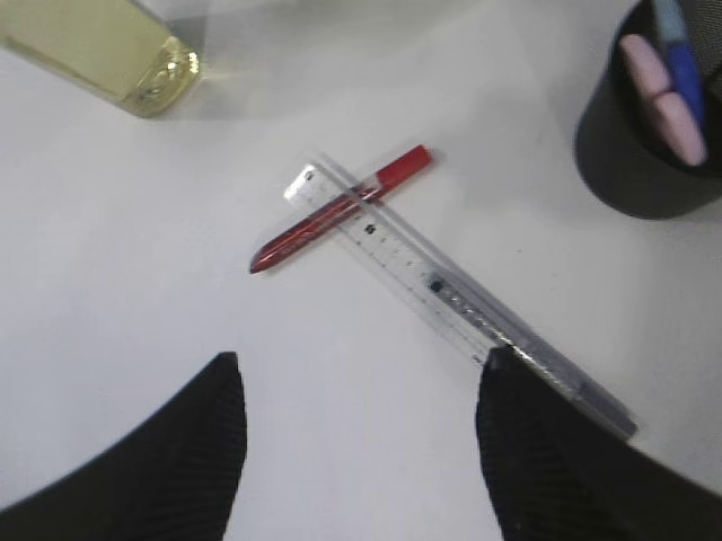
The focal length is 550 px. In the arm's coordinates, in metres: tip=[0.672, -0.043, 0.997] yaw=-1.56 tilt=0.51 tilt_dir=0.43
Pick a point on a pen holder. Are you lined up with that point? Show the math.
Pen holder: at (625, 163)
Where the gripper would land: (428, 304)
Gap right in the picture ≈ 0.090 m
Gap up in the picture ≈ 0.064 m
Picture right, in the arm's axes = (cos(yaw), sin(yaw)) = (cos(-1.56), sin(-1.56)) = (0.011, -1.000)
Picture up, in the arm's axes = (-sin(yaw), cos(yaw)) = (1.000, 0.011)
Move = gap right × picture right + gap up × picture up = 0.090 × (0.011, -1.000) + 0.064 × (1.000, 0.011) = (0.065, -0.089) m
Target = tip + move = (0.672, -0.043) + (0.065, -0.089) = (0.737, -0.132) m
Distance to move = √(0.065² + (-0.089)²) = 0.110 m
Lined up (within 0.02 m)? 0.110 ≥ 0.02, so no
